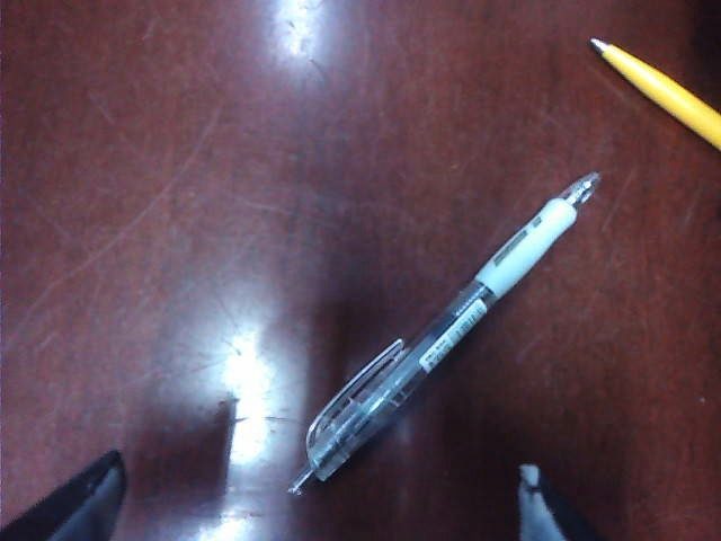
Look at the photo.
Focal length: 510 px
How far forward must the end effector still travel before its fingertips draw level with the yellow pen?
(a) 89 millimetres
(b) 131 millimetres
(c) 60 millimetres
(b) 131 millimetres
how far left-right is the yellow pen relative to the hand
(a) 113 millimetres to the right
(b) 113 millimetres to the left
(a) 113 millimetres to the right
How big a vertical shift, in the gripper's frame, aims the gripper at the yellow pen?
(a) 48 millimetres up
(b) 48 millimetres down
(a) 48 millimetres up
